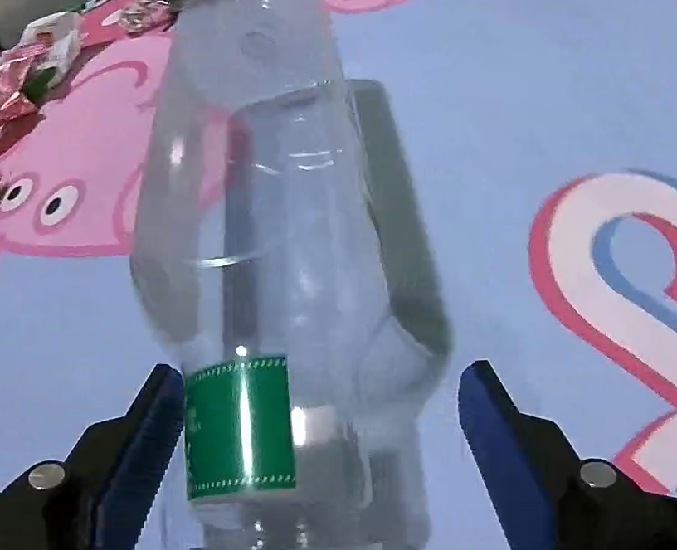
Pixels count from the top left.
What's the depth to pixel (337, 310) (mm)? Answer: Looks like 118 millimeters.
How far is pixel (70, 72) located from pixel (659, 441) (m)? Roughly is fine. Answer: Close to 0.40 meters.
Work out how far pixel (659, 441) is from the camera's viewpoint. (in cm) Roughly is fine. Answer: Close to 11 centimeters.
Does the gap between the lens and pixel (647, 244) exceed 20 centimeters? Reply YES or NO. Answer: NO
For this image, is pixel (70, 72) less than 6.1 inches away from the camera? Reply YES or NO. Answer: NO
